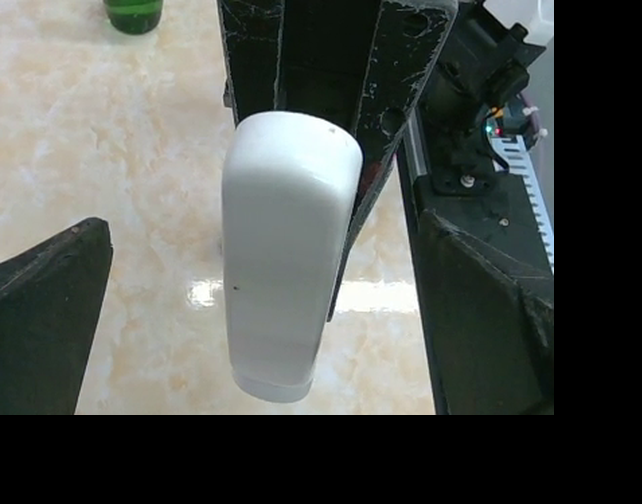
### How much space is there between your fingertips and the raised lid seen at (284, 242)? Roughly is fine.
approx. 4cm

